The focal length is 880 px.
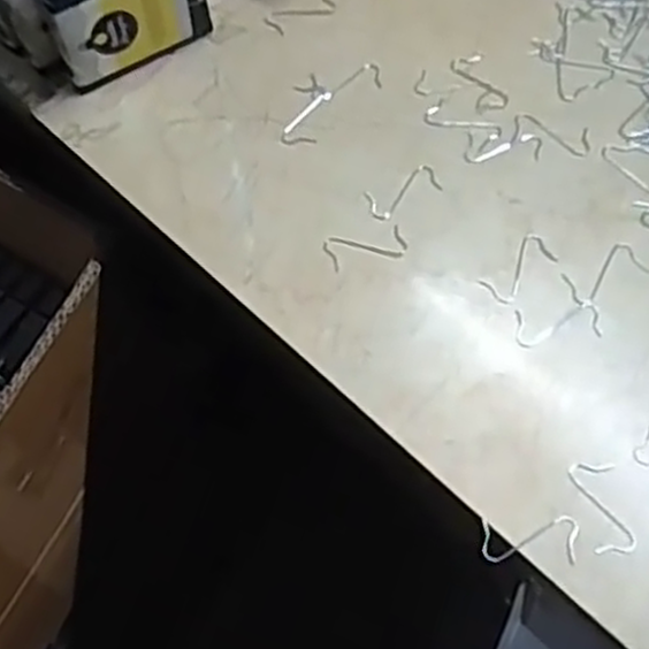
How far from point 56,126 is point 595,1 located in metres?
0.270

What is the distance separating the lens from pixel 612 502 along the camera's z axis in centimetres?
33.0

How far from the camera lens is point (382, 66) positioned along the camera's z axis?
0.428 metres

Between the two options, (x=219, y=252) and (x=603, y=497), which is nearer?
(x=603, y=497)

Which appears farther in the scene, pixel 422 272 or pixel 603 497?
pixel 422 272

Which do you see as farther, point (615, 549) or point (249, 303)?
point (249, 303)

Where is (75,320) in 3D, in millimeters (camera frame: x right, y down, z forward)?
(-123, -2, 429)

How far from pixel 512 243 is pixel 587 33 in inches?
5.00

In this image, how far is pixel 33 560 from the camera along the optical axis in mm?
510

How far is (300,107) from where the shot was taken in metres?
0.419

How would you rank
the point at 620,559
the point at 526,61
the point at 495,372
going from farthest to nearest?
the point at 526,61 → the point at 495,372 → the point at 620,559

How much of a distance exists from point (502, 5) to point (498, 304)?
17.0 centimetres

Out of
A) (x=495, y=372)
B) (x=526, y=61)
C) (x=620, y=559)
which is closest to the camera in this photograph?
(x=620, y=559)

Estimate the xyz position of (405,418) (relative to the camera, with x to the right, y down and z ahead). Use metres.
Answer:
(0.032, 0.037, 0.348)

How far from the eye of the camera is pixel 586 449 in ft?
1.113

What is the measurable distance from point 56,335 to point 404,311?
170 mm

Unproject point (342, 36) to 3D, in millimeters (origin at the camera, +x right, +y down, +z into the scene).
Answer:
(9, -142, 438)

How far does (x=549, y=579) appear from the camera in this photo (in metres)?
0.320

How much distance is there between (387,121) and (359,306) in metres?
0.098

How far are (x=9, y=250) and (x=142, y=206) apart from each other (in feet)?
0.659

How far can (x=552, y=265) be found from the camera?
14.84 inches

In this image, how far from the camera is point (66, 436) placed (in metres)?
0.480

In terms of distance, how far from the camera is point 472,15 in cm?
44.4
